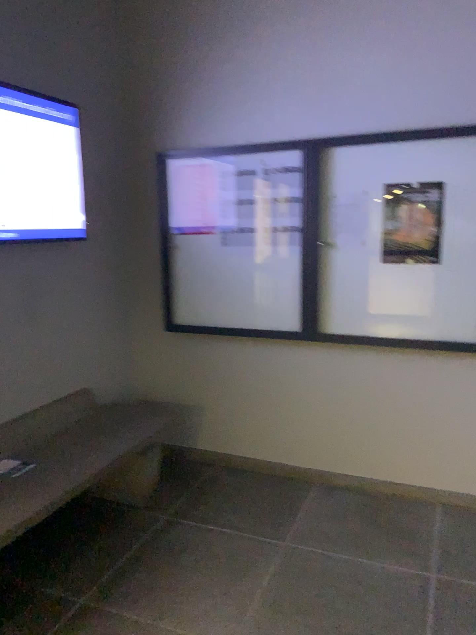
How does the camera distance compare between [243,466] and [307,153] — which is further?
[243,466]

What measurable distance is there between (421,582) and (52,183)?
8.36 ft

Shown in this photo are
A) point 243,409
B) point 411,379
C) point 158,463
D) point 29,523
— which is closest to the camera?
point 29,523

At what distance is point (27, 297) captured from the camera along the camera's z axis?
2652mm

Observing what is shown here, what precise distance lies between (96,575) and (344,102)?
2.64 metres

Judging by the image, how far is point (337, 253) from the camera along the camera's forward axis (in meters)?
2.97

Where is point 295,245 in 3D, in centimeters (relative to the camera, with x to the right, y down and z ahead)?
(34, -38, 306)

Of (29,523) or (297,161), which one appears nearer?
(29,523)

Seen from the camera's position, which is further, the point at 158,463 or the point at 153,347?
the point at 153,347

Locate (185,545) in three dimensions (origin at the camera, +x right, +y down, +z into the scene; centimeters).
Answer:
(-25, 114, 256)

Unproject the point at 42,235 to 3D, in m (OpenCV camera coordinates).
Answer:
(-0.97, -0.37, 2.63)

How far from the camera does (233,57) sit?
3035mm

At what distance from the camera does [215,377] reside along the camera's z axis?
3.41 m

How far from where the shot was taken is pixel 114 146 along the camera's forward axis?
3.29m

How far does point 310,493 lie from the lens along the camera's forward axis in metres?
3.04

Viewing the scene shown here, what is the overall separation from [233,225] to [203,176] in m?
0.36

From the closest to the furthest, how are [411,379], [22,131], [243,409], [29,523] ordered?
[29,523], [22,131], [411,379], [243,409]

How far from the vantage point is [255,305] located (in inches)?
127

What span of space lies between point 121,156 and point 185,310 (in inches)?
41.7

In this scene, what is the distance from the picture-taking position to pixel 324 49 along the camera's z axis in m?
2.83

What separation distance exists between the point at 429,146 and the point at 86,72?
1934 millimetres

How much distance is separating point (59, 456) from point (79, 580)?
1.83 ft

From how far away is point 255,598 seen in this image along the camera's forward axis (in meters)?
2.21
